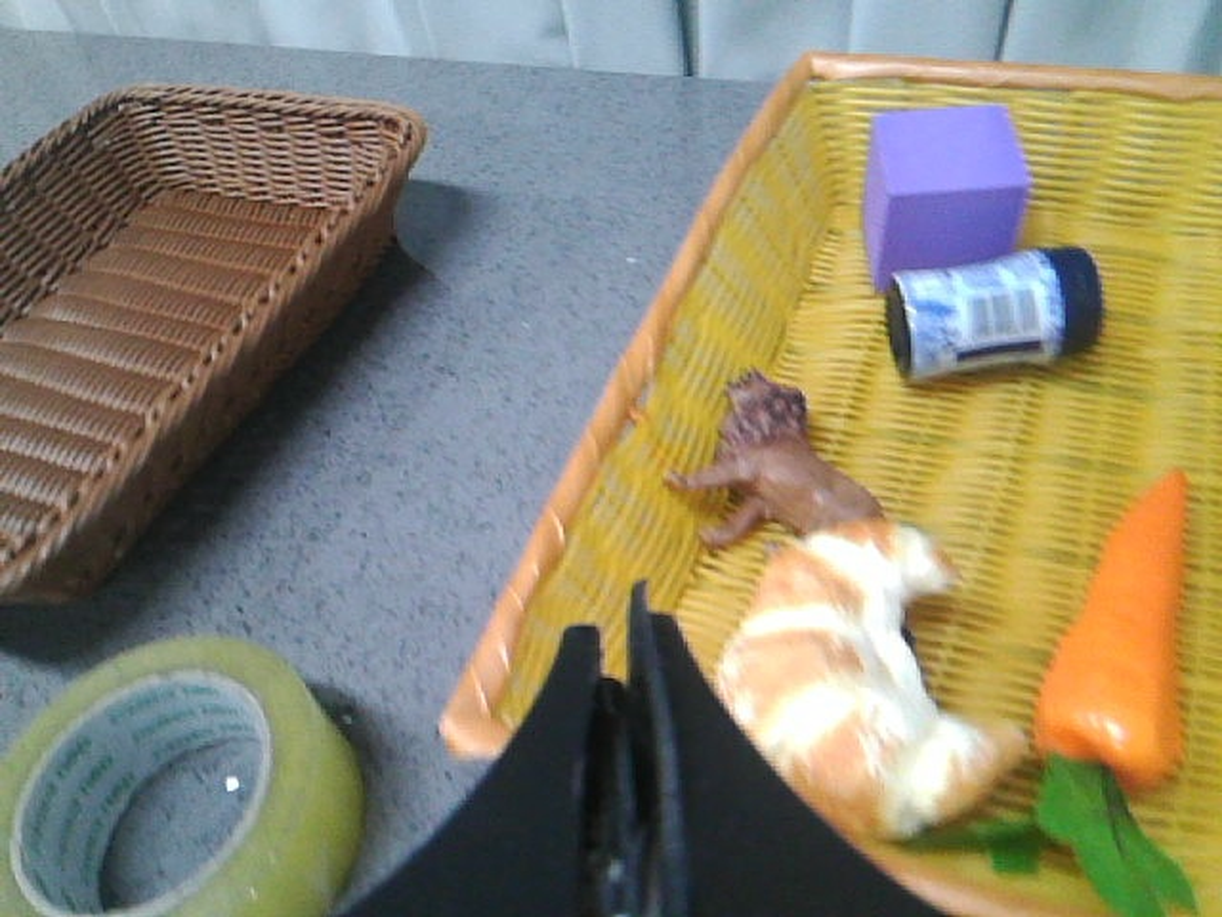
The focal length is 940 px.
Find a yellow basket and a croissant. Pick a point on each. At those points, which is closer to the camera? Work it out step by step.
Yellow basket: at (1016, 463), depth ≈ 38.6 cm
Croissant: at (816, 677), depth ≈ 28.1 cm
Comparison: 28.1 < 38.6
Answer: croissant
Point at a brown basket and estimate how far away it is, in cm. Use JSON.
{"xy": [193, 228], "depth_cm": 56.6}
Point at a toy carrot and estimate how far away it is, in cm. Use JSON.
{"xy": [1110, 696], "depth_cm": 28.0}
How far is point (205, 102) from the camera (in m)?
0.558
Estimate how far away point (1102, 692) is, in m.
0.281
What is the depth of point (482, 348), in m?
0.485
